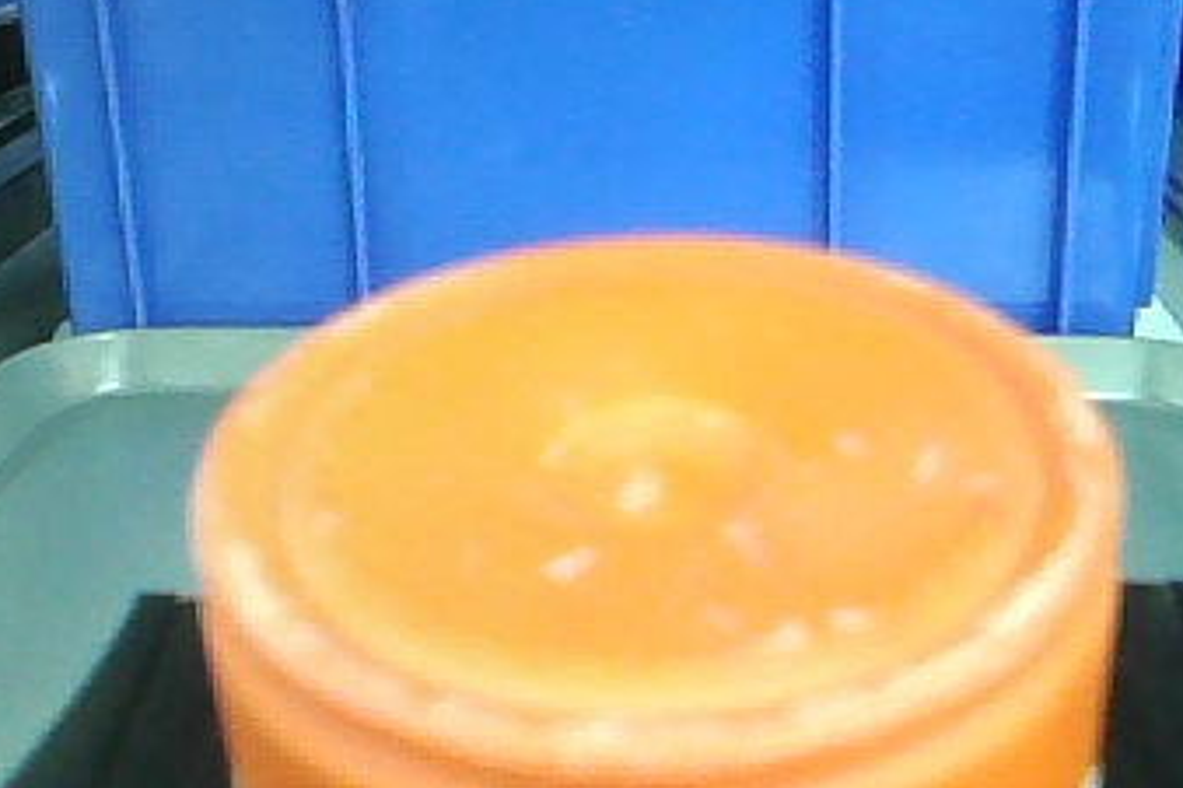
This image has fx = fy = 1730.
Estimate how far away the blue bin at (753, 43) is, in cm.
48.5
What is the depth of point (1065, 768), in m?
0.077
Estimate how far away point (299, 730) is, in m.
0.071
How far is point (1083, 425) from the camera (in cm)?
8.7
